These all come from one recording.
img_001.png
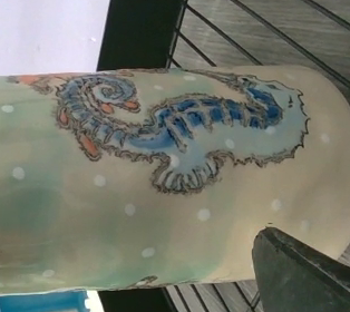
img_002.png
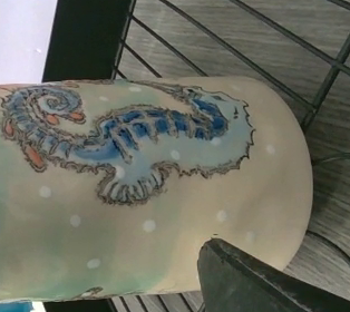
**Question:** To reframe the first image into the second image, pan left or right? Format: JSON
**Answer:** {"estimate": "right"}

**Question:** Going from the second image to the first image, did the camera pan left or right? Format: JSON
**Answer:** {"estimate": "left"}

